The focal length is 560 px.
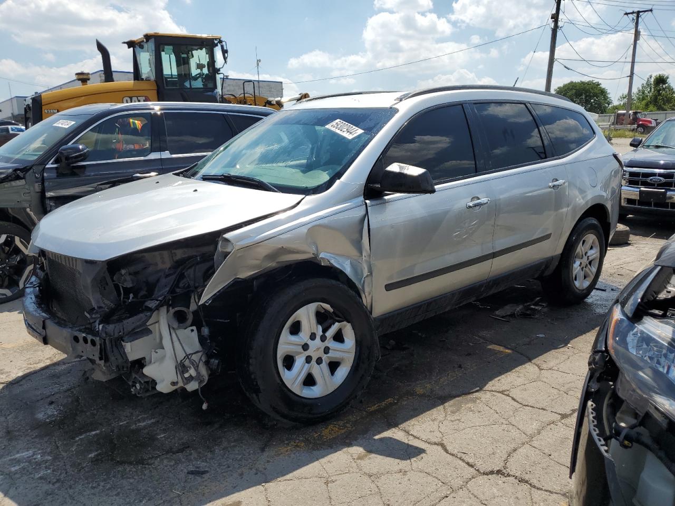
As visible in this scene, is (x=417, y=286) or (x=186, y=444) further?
(x=417, y=286)

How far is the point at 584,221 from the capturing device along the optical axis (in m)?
4.99

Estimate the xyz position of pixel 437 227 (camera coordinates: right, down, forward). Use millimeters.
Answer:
(659, -168, 3652)

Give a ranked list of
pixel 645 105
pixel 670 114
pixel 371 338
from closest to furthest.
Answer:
pixel 371 338, pixel 670 114, pixel 645 105

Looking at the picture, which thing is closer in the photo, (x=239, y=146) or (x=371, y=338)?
(x=371, y=338)

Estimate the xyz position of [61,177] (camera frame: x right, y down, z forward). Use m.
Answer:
(-2.87, -0.79, 5.80)

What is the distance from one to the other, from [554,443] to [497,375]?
852 mm

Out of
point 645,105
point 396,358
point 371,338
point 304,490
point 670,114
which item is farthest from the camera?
point 645,105

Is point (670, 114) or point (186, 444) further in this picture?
point (670, 114)

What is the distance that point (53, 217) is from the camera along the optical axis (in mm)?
3525

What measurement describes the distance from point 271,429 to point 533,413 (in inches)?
61.1

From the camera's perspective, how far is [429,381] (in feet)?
12.2

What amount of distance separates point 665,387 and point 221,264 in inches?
77.1

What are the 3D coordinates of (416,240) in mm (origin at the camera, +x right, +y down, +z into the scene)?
(505, -82, 3545)

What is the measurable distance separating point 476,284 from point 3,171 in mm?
4714

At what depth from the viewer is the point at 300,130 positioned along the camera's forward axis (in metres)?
3.99

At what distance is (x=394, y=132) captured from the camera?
3.58 m

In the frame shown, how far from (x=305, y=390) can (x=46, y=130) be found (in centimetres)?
493

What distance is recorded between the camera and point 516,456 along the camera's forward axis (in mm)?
2895

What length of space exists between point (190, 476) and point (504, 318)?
3123 mm

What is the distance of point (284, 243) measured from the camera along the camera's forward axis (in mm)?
2959

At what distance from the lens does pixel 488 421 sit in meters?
3.23

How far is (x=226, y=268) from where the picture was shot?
2.80 metres
